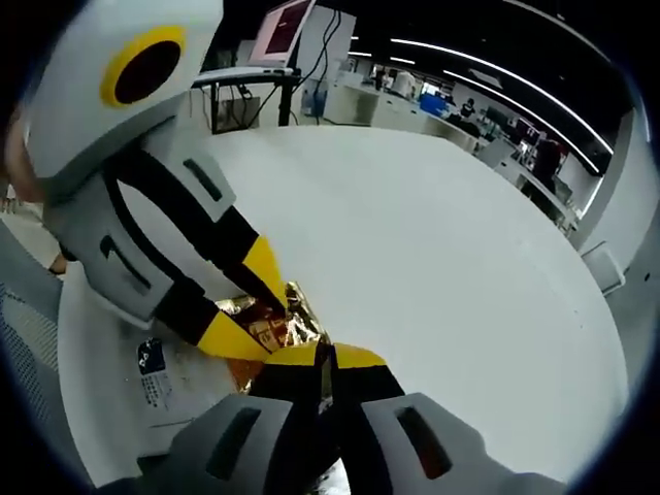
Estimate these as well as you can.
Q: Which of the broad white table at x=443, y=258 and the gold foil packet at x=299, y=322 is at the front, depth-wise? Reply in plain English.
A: Looking at the broad white table at x=443, y=258 and the gold foil packet at x=299, y=322, what sits nearer the lens is the gold foil packet.
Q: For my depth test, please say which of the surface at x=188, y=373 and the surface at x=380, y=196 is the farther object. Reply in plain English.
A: Of the surface at x=188, y=373 and the surface at x=380, y=196, the one farther from the camera is the surface at x=380, y=196.
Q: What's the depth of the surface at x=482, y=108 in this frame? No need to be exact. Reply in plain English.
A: Along the camera's viewing axis, the surface at x=482, y=108 is 3215 mm out.
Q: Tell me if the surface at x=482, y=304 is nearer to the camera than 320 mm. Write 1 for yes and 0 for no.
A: 1
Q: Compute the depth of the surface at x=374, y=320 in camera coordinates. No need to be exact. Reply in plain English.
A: From the lens, the surface at x=374, y=320 is about 145 mm away.
